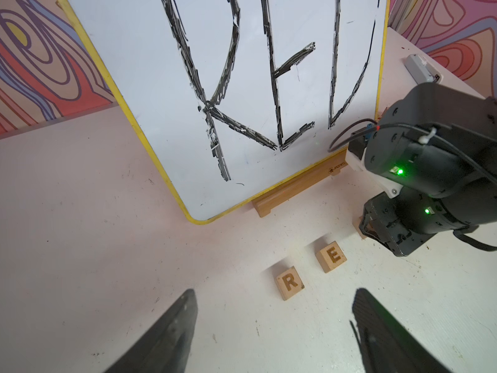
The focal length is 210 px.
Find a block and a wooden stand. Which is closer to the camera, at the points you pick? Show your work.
Block: pixel (331, 257), depth ≈ 31.1 cm
Wooden stand: pixel (331, 166), depth ≈ 34.9 cm
Compare the depths: 31.1 < 34.9
Closer: block
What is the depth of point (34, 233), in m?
0.320
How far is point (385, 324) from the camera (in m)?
0.072
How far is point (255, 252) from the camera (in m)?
0.328
